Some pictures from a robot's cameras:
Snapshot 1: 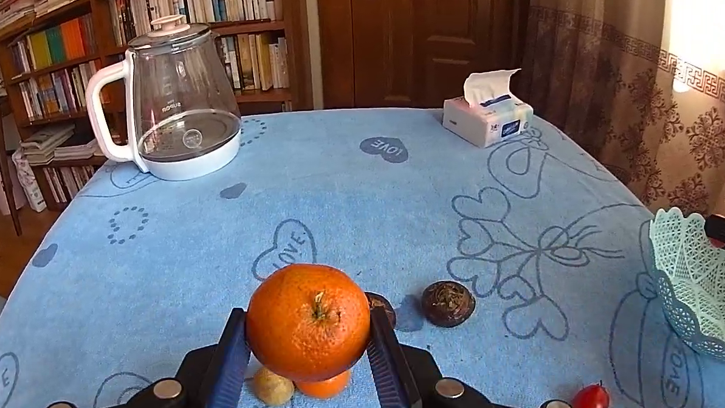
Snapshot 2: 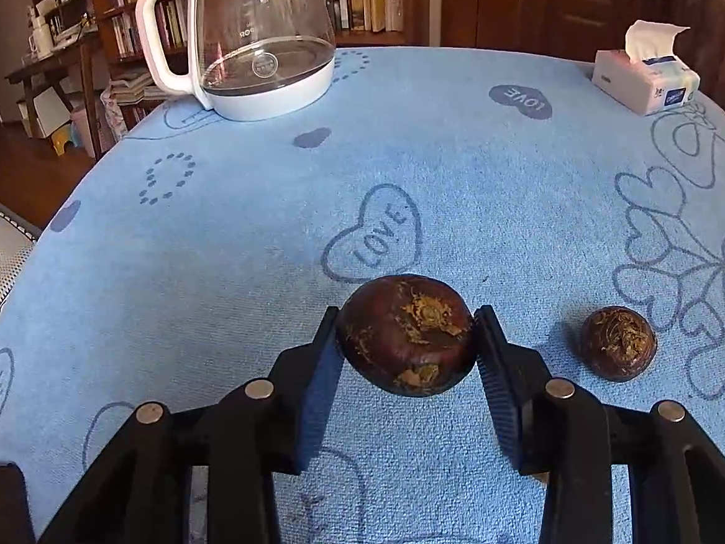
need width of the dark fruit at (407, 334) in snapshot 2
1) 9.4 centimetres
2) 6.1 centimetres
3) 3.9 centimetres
3)
